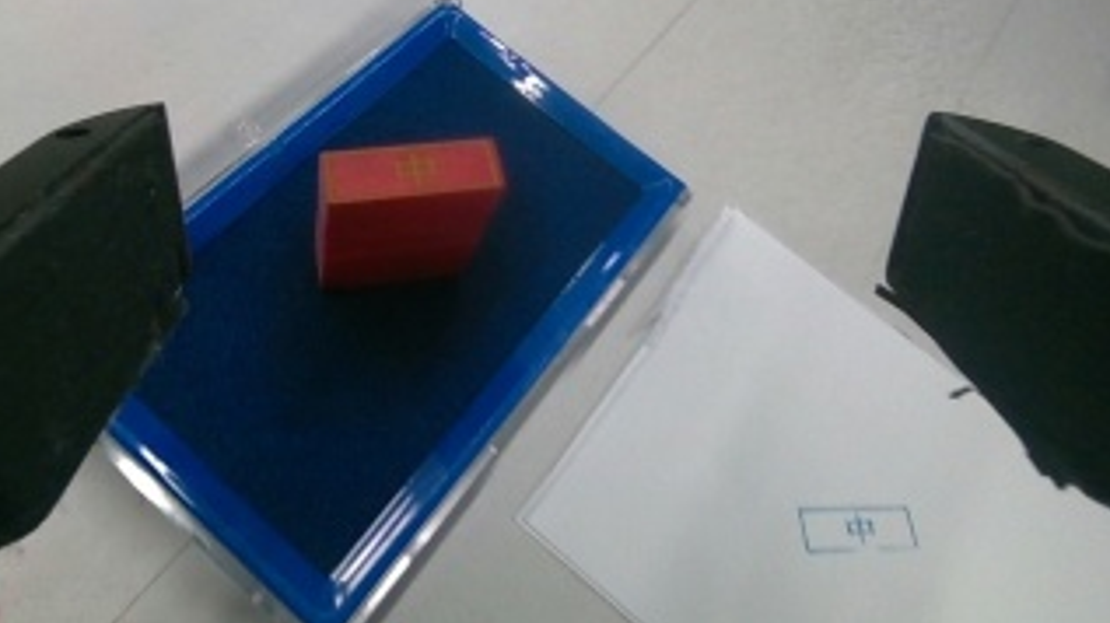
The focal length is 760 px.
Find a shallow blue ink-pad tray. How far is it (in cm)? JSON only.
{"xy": [313, 414], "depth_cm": 15.4}
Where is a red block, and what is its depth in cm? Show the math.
Position in the image: (407, 197)
Edge pixels: (317, 221), (495, 205)
Size in pixels = √((495 - 317)² + (221 - 205)²) = 179 px
Actual size ≈ 3.3 cm
Depth = focal length · actual size / size in pixels = 760 · 3.3 / 179 = 14.0 cm
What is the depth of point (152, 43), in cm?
20.2
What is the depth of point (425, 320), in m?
0.168
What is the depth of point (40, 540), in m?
0.147
